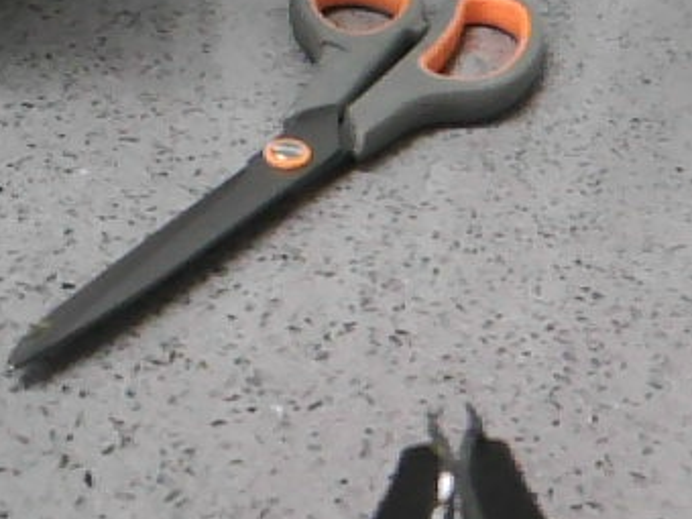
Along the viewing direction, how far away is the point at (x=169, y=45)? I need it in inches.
Maybe 10.9 in.
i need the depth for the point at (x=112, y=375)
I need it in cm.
Around 17.9 cm.
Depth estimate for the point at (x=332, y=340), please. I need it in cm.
Estimated at 18.9 cm.
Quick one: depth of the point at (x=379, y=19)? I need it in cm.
The camera is 29.5 cm from the point at (x=379, y=19).
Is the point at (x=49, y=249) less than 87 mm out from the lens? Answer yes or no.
no
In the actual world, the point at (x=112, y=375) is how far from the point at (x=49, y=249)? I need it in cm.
approx 3.9 cm
